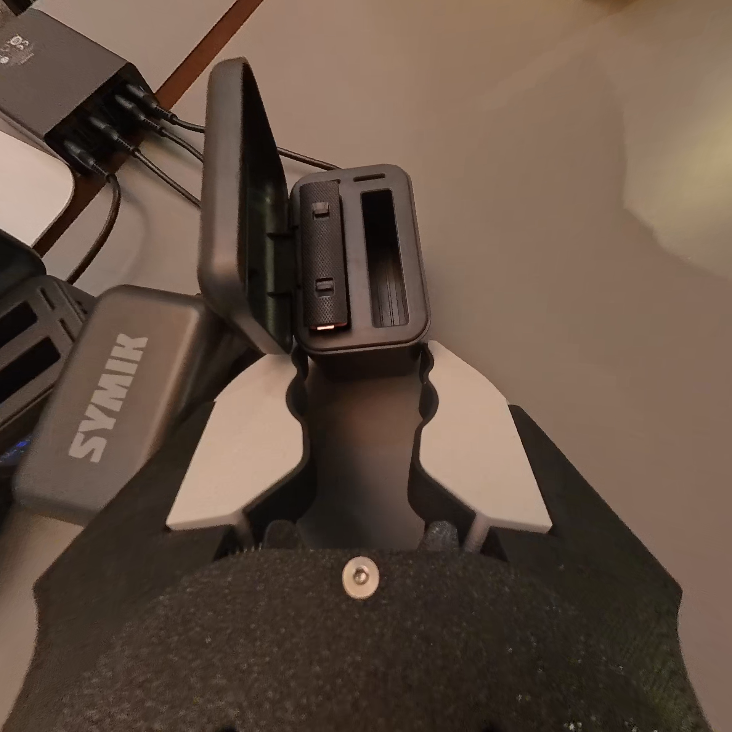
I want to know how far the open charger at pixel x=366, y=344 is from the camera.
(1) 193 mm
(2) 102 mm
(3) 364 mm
2
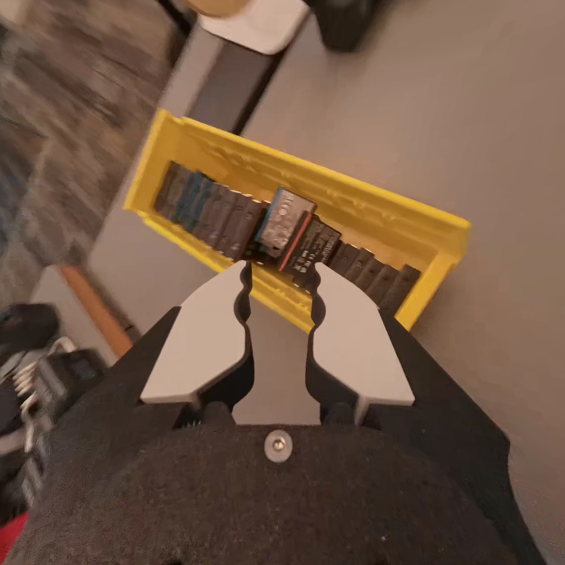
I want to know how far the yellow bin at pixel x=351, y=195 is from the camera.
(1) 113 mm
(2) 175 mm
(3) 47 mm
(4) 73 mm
2
